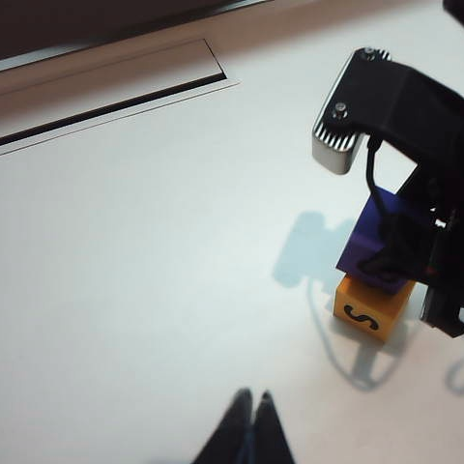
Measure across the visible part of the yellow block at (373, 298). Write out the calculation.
Real size ~ 5.1 cm
Opposite edges: (341, 281), (401, 313)
Size in pixels = sqrt((401 - 341)**2 + (313 - 281)**2) = 68 px
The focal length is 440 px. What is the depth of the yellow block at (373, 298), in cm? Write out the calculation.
Distance = focal length * real size / size in pixels = 440 * 5.1 / 68 = 33.0 cm
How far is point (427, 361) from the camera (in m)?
0.366
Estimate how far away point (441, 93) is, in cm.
22.9
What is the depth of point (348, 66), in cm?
23.3
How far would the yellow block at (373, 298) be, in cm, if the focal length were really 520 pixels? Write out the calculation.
Distance = focal length * real size / size in pixels = 520 * 5.1 / 68 = 39.0 cm
